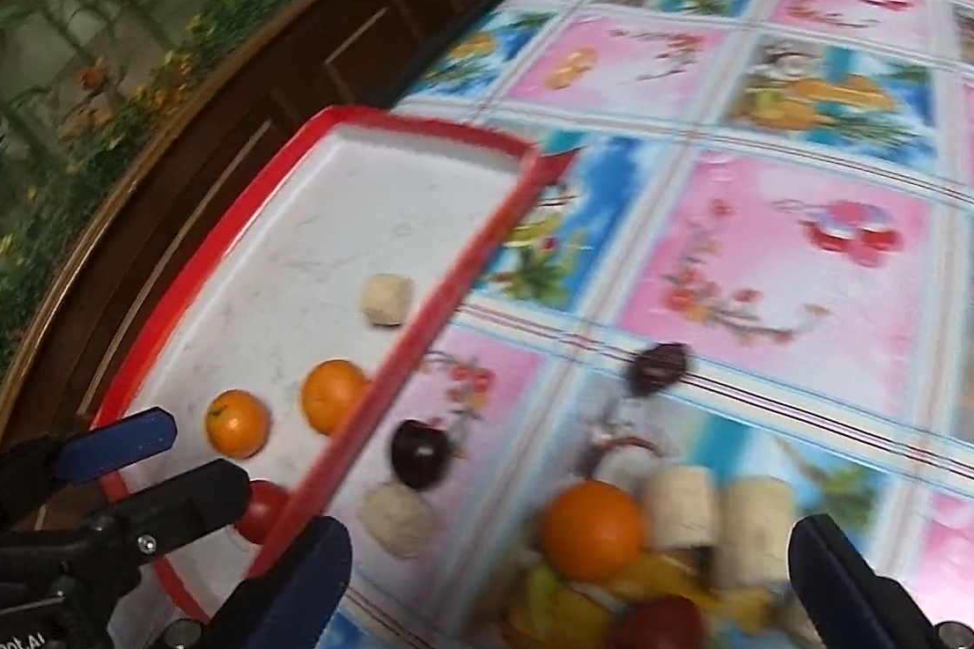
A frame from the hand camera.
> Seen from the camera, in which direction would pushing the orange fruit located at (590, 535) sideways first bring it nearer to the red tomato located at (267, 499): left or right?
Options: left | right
left
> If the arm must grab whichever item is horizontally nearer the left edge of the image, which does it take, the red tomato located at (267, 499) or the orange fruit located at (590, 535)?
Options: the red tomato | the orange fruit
the red tomato
